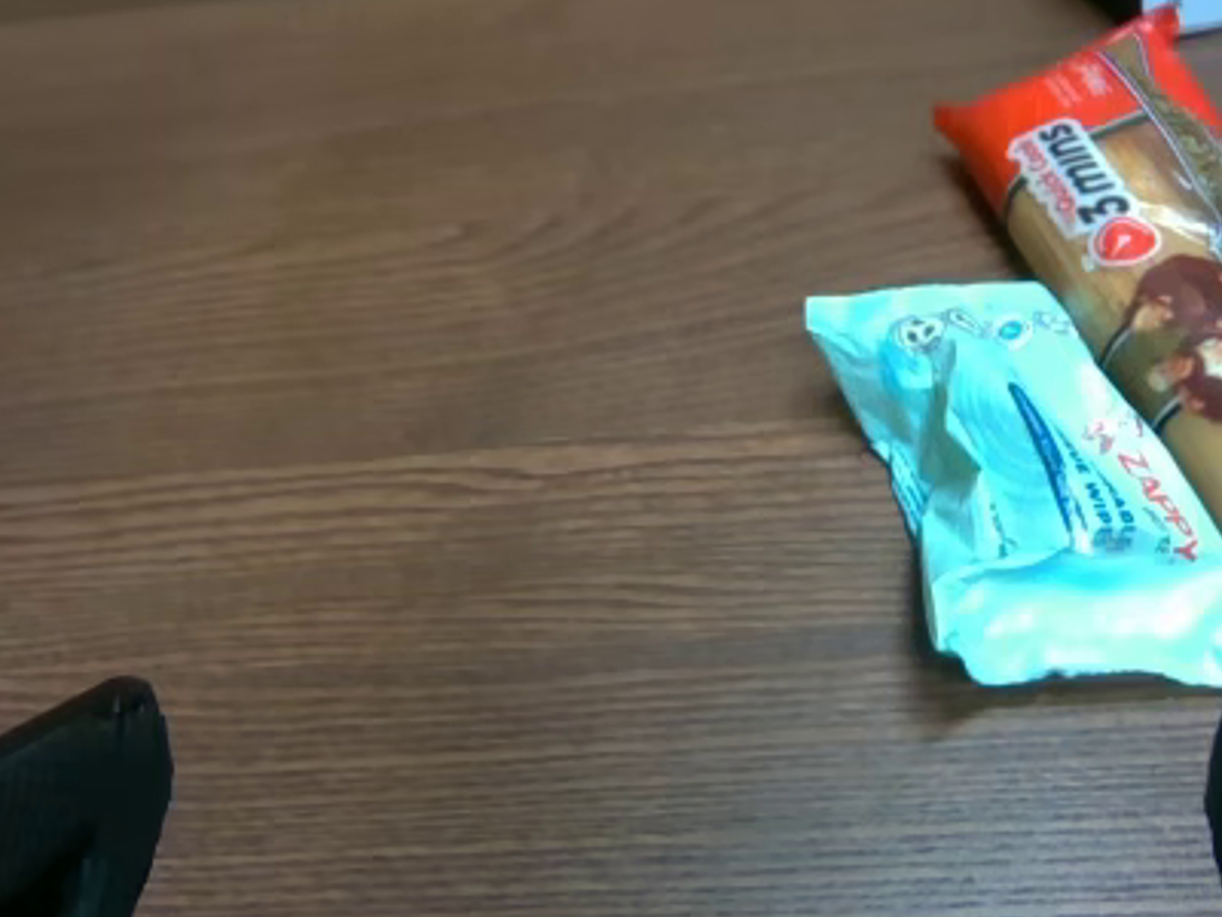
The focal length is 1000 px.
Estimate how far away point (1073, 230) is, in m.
0.314
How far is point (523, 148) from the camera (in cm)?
43.8
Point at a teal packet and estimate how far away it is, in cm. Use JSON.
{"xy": [1082, 579], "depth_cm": 23.4}
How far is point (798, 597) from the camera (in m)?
0.264
